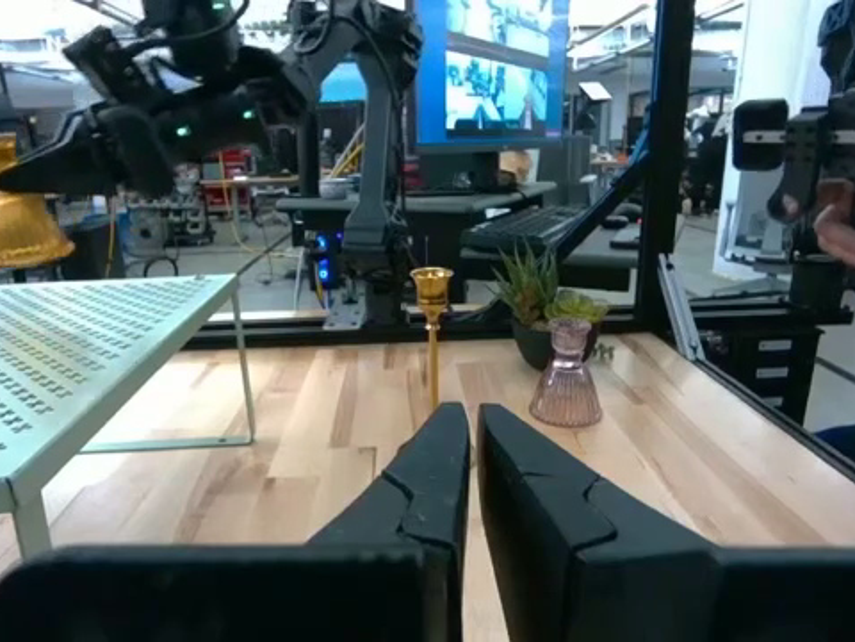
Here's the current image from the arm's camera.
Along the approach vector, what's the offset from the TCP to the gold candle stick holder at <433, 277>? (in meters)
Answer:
Approximately 0.297 m.
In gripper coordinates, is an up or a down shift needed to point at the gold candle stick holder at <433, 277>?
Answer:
Down.
